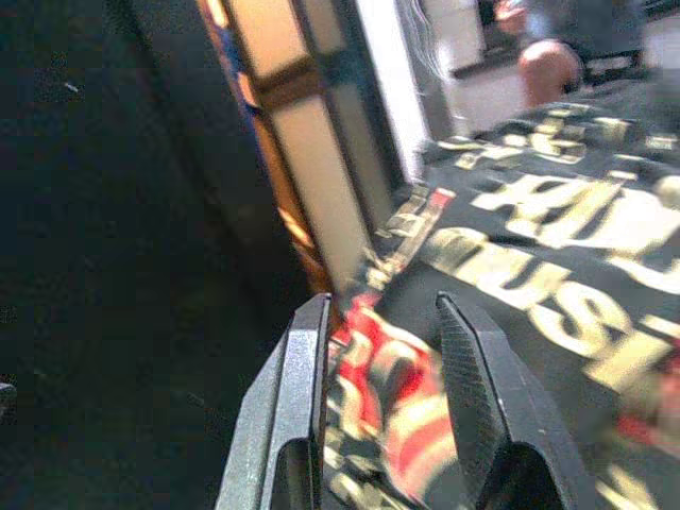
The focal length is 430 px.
how far apart pixel x=496, y=133 and pixel x=466, y=358
I need it in mm. A rough figure will do. Answer: Roughly 220 millimetres
Tell me the distance from the viewpoint to pixel x=303, y=409. I need it in mm. A rough figure will do. Answer: Roughly 73 millimetres
Is the separation between pixel x=496, y=133 and the camera under 100 millimetres? Answer: Nope
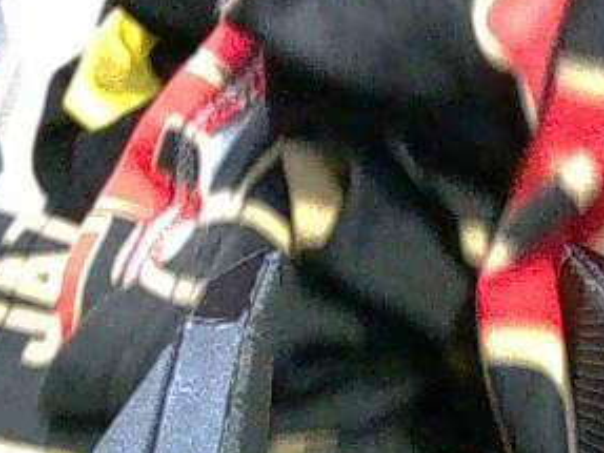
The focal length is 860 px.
how far apart pixel x=432, y=323 and pixel x=379, y=260
I need it in mm. A rough figure will do. Answer: Roughly 12 millimetres
Tell me the distance from the viewpoint to pixel x=421, y=289. I need it in mm. A rough figure will do. Answer: Roughly 120 millimetres
Is the separation between pixel x=411, y=173 and the camera under 200 millimetres? Answer: Yep
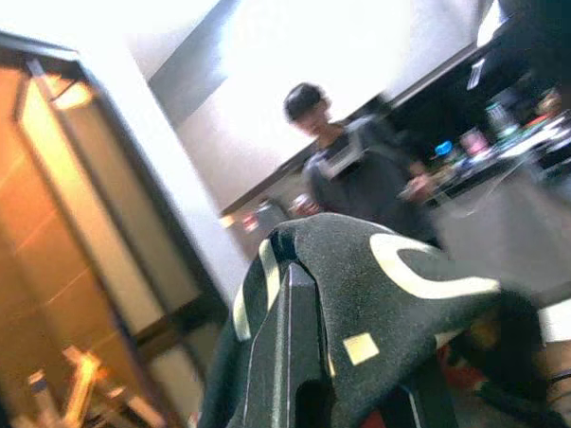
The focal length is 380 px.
how far apart pixel x=291, y=320 and pixel x=421, y=286
I need it in mm. A rough figure will do. Answer: Roughly 29 millimetres
Tell me the distance from the viewpoint to pixel x=297, y=281. I need it in mm. A rough figure will do. Answer: Roughly 84 millimetres
Is the separation between pixel x=422, y=265 and the camera under 120 millimetres? Answer: Yep
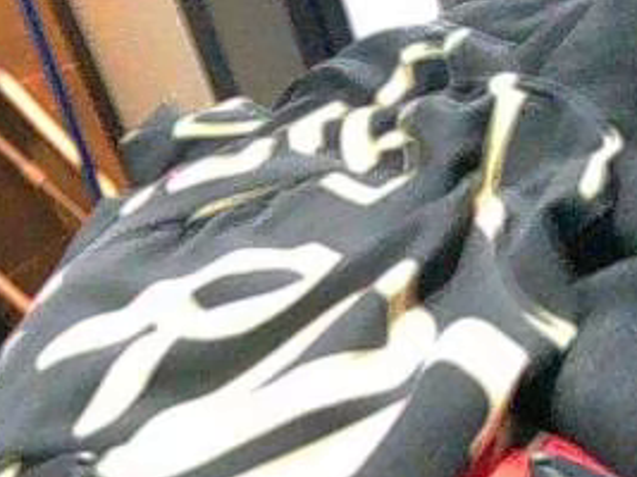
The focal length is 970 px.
how far apart pixel x=485, y=416 and pixel x=535, y=399
I need it in mm. A rough figure will do. Answer: Roughly 14 millimetres
Tell me the distance from the viewpoint to pixel x=485, y=416. I need it in mm. A rough figure will do. Answer: Roughly 145 millimetres
Is the separation between pixel x=101, y=373 and the camera under 400 millimetres? Answer: Yep
